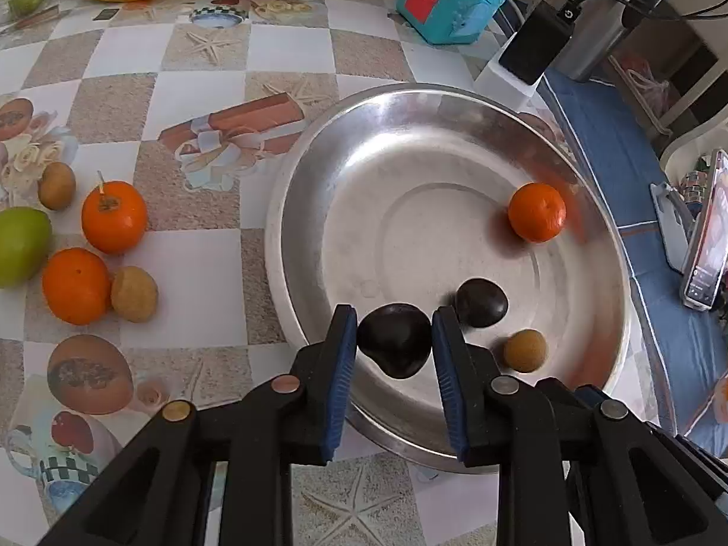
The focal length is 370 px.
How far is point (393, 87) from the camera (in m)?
0.221
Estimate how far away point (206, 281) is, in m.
0.163
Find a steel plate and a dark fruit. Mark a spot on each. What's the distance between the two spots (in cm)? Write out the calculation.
Steel plate: pixel (392, 196), depth ≈ 22.2 cm
Dark fruit: pixel (392, 333), depth ≈ 11.4 cm
Gap in the image plane ≈ 5.1 cm
Depth gap = 22.2 − 11.4 = 10.8 cm
Distance = √(gap in the image plane² + depth gap²) = √(5.1² + 10.8²) = 11.9 cm
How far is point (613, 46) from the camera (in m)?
0.366
